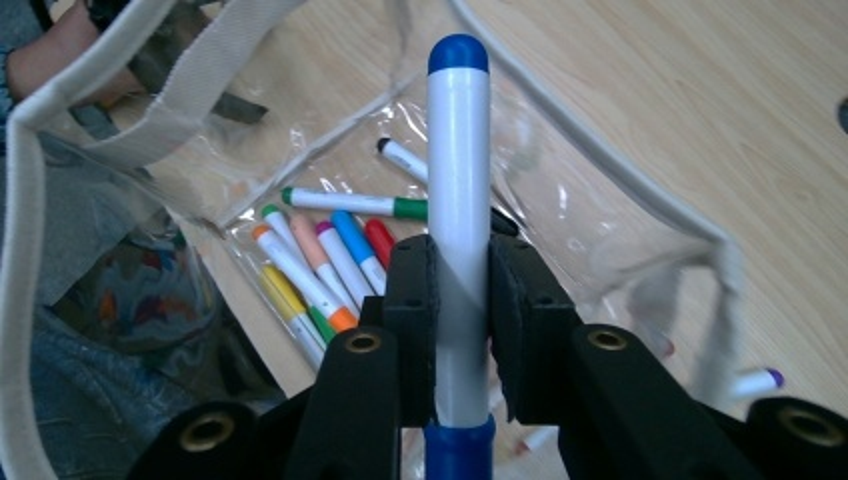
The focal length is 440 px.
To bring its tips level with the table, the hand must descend 0.233 meters.
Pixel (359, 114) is 0.017 meters above the table.
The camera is 0.344 meters above the table.
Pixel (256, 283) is 0.016 meters above the table.
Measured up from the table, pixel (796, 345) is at 0.000 meters.
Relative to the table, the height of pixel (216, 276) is 0.016 meters.
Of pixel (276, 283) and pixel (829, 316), pixel (829, 316) is lower.
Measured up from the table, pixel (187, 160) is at 0.017 meters.
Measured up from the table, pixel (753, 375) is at 0.016 meters.
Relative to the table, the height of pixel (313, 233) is 0.018 meters.
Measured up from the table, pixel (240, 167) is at 0.015 meters.
